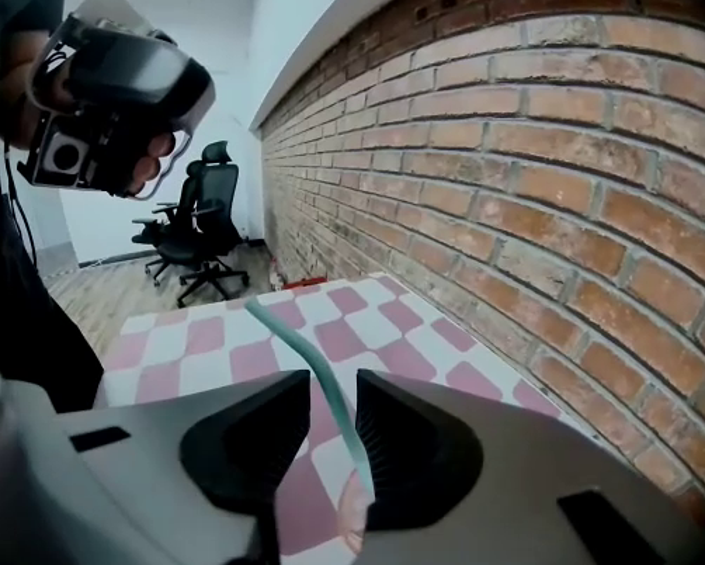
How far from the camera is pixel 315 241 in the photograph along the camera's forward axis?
0.988 m

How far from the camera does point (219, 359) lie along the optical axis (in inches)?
10.54

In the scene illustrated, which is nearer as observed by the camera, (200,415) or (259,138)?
(200,415)

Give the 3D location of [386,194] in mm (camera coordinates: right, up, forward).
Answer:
(90, 220, 508)

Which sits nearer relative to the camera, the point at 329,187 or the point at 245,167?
the point at 329,187

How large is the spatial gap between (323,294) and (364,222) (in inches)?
11.15

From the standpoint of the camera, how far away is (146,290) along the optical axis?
1.450 m

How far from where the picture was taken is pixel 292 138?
40.85 inches

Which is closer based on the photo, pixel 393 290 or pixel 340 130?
pixel 393 290

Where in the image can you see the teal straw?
(320,361)

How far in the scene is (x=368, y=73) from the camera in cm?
43.4

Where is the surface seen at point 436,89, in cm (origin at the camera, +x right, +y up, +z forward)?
(17.2, 36.6, 30.8)

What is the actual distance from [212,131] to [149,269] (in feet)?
5.506

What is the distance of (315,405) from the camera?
0.780ft

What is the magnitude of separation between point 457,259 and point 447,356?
0.573ft

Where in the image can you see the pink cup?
(353,520)

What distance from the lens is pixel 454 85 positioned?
276 mm

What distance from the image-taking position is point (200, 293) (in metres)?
1.558

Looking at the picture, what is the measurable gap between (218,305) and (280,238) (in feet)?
4.744
